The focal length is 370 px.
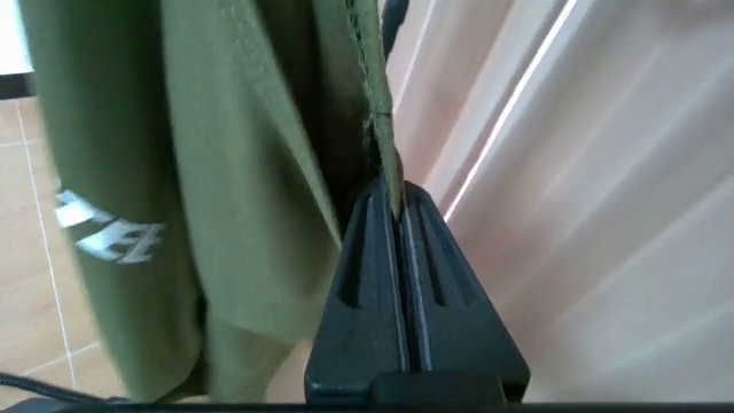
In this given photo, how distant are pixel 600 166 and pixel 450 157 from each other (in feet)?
0.81

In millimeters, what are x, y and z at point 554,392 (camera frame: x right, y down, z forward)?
(402, 390, 776)

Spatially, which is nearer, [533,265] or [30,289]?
[533,265]

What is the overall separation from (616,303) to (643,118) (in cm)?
30.2

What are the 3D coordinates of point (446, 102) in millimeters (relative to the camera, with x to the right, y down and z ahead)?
(141, -179, 632)

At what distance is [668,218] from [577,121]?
17.1 cm

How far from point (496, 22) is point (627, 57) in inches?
6.74

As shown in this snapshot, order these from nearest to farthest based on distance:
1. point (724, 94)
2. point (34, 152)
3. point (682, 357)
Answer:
point (724, 94) → point (682, 357) → point (34, 152)

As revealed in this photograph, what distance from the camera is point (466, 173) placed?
2.247ft

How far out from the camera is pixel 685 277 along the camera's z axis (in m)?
0.49

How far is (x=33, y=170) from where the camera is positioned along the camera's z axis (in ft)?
3.76

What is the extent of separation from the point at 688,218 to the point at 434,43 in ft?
1.42

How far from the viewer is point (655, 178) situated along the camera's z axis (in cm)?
46.7

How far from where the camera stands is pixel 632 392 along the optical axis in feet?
2.05

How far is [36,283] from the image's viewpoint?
3.057ft

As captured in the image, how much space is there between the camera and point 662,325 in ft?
1.79

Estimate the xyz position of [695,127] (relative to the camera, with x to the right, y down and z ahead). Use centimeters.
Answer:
(37.7, -9.1, 41.6)

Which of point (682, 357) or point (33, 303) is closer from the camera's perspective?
point (682, 357)

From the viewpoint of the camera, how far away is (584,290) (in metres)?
0.62

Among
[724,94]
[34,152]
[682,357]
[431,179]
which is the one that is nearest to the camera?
[724,94]

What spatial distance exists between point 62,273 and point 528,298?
1.13m

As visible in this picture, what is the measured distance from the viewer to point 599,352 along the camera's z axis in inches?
25.66

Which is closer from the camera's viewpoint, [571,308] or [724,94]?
[724,94]
